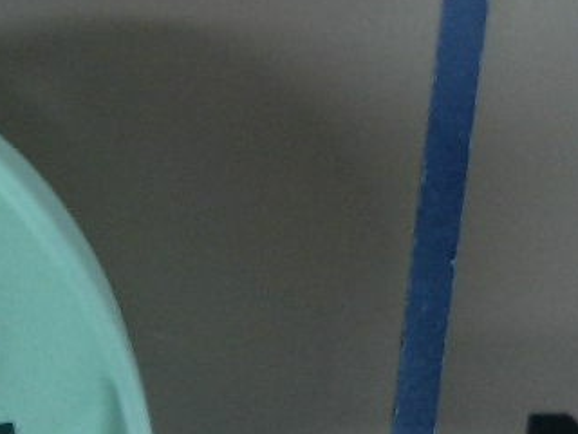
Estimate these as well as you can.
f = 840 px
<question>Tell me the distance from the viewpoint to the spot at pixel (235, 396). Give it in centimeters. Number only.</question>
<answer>19.6</answer>
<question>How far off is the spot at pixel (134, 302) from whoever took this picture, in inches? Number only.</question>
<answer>7.4</answer>
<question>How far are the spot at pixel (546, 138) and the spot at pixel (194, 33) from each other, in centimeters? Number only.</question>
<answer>7.9</answer>
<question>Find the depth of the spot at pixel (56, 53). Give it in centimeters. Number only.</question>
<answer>17.4</answer>
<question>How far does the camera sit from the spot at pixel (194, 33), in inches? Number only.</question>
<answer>6.9</answer>
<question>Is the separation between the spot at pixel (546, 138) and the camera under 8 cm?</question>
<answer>No.</answer>
